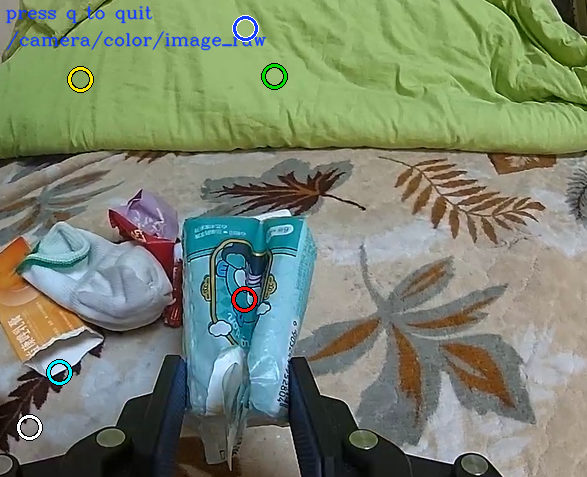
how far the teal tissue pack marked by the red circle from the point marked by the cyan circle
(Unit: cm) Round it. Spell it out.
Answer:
Fifteen centimetres
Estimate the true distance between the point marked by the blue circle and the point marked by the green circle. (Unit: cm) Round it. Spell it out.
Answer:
Nine centimetres
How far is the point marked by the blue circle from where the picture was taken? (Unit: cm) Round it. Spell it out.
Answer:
Forty-four centimetres
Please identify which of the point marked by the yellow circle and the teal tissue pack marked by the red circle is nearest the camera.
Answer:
The teal tissue pack marked by the red circle
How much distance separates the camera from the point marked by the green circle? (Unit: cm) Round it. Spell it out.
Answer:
Forty-three centimetres
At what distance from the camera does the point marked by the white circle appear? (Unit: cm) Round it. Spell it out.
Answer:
Fifteen centimetres
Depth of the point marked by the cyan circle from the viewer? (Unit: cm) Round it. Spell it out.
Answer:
Nineteen centimetres
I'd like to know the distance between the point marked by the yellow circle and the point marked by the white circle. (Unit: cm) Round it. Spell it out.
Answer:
Forty-three centimetres
